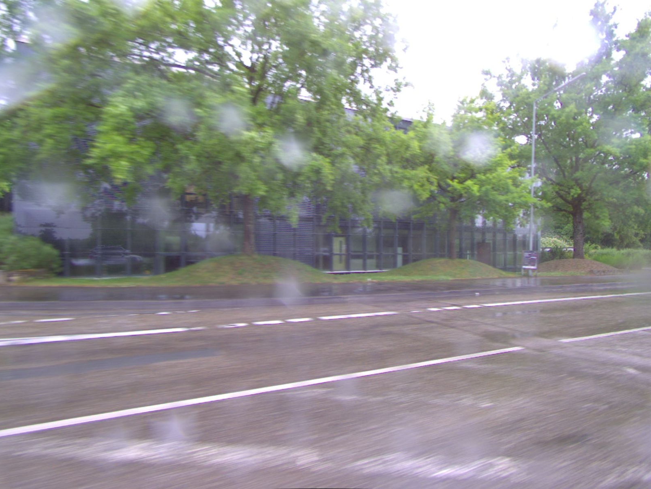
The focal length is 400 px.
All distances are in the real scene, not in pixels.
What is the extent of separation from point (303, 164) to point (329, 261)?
15057 mm

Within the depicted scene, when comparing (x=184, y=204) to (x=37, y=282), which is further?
(x=184, y=204)

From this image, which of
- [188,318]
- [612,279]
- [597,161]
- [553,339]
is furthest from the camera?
[597,161]

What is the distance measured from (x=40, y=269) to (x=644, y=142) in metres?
26.7

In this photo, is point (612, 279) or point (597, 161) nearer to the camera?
point (612, 279)

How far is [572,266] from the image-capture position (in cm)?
2373

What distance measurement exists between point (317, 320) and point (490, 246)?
29.3 m

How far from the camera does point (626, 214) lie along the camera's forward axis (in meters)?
27.1

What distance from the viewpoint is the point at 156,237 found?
68.1 feet

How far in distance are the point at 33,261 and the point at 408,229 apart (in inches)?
880

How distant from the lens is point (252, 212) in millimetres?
15483

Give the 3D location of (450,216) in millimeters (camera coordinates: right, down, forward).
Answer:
(6397, -1390, 20559)

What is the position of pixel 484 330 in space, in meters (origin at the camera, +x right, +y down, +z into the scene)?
(2.87, 1.49, 7.22)

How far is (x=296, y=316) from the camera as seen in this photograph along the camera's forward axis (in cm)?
806

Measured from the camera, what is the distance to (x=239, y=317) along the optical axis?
7895 millimetres

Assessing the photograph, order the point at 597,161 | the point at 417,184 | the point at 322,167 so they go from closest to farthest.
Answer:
the point at 322,167 < the point at 417,184 < the point at 597,161

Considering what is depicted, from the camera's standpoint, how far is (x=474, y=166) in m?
18.8

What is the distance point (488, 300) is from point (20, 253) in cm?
1425

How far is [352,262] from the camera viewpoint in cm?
2855

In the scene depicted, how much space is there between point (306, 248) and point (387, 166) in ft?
38.3

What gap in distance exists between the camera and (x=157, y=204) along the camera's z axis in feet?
68.1

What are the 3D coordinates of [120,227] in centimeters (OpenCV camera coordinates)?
(-1019, -79, 1988)

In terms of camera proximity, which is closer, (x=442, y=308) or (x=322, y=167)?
(x=442, y=308)
